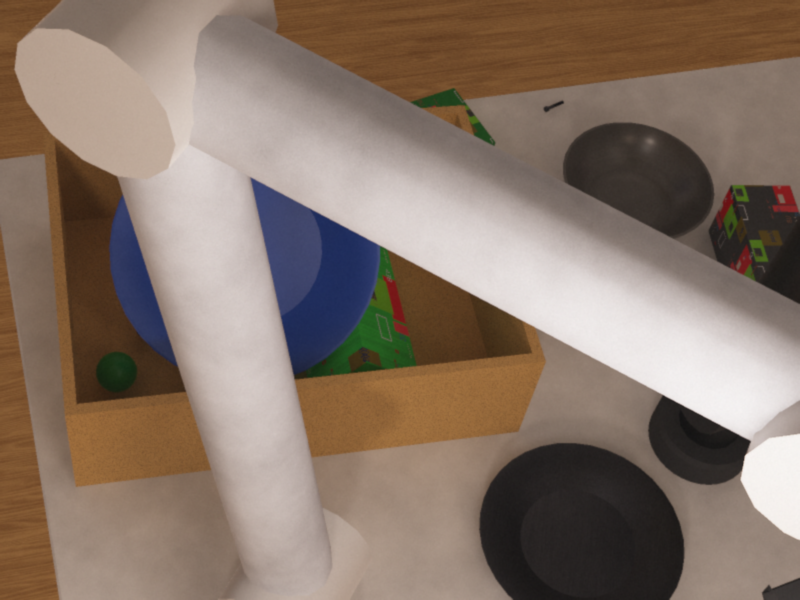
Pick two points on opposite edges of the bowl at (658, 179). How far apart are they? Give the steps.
Physical size ≈ 15.7 cm
Endpoints: (577, 137), (711, 207)
Apparent size = √((711 − 577)² + (207 − 137)²) = 151 px
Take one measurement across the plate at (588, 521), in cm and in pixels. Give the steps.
Physical size ≈ 17.8 cm
Endpoints: (480, 521), (678, 521)
Apparent size = 678 − 480 = 198 px
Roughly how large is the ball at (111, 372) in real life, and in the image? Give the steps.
Physical size ≈ 3.5 cm
Endpoints: (96, 372), (136, 372)
Apparent size = 136 − 96 = 40 px
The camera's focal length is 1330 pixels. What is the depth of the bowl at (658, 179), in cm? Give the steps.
Depth = focal length × physical size ÷ apparent size = 1330 × 15.7 ÷ 151 = 138.3 cm
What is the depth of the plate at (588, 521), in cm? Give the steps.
Depth = focal length × physical size ÷ apparent size = 1330 × 17.8 ÷ 198 = 119.6 cm
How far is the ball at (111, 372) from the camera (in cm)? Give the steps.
Depth = focal length × physical size ÷ apparent size = 1330 × 3.5 ÷ 40 = 116.4 cm
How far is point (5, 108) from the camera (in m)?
2.423
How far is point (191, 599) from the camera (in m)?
1.098
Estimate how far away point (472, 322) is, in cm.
129.4
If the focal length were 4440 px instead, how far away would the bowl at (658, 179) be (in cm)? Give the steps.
Depth = focal length × physical size ÷ apparent size = 4440 × 15.7 ÷ 151 = 461.6 cm
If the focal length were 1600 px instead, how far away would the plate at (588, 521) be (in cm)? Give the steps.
Depth = focal length × physical size ÷ apparent size = 1600 × 17.8 ÷ 198 = 143.8 cm
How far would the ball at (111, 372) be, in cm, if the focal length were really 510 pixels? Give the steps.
Depth = focal length × physical size ÷ apparent size = 510 × 3.5 ÷ 40 = 44.6 cm
